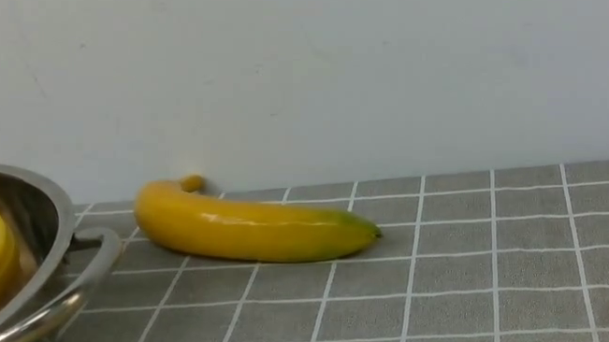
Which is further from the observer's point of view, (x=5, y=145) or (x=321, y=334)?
(x=5, y=145)

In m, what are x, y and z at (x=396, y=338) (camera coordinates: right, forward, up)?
(0.044, 0.403, -0.081)

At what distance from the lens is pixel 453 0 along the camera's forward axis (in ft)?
1.617

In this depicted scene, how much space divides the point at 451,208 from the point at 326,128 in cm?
10.0

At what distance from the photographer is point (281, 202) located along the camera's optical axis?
555mm

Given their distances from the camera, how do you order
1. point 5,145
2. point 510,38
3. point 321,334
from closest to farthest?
1. point 321,334
2. point 510,38
3. point 5,145

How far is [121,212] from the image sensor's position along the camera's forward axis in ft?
1.884

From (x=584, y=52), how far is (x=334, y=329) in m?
0.226

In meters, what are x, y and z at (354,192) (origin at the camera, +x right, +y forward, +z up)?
(0.032, 0.545, -0.014)

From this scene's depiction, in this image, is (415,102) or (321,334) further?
(415,102)

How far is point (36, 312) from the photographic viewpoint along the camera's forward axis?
13.36 inches

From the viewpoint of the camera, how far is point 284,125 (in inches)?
21.71

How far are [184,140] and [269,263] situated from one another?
127mm

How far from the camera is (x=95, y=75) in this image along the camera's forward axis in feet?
1.820

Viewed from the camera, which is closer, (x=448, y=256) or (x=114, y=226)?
(x=448, y=256)

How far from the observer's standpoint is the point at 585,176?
507 millimetres

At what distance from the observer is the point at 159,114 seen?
1.844 ft

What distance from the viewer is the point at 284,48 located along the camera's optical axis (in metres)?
0.525

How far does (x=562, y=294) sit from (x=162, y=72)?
28.4 centimetres

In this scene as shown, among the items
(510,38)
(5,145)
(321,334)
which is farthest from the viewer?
(5,145)

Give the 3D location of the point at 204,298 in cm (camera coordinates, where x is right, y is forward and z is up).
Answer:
(-5.4, 46.3, -6.9)

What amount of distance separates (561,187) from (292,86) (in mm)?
178

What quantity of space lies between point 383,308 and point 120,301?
149mm
